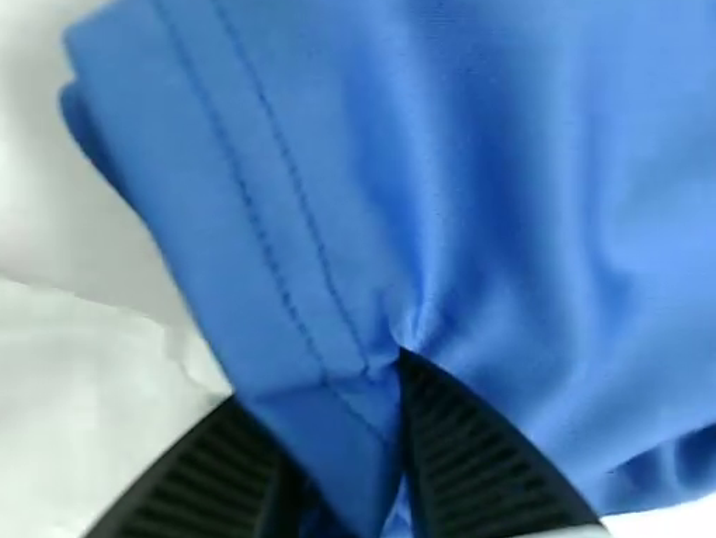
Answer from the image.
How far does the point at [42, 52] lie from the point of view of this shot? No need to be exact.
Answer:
about 0.13 m
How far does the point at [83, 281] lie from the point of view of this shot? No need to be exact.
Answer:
about 0.16 m
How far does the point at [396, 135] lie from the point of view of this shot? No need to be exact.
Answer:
about 0.13 m
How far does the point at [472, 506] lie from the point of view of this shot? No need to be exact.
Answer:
about 0.09 m
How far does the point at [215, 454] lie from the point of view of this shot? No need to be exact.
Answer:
about 0.10 m
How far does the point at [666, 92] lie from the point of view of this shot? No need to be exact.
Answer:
about 0.13 m
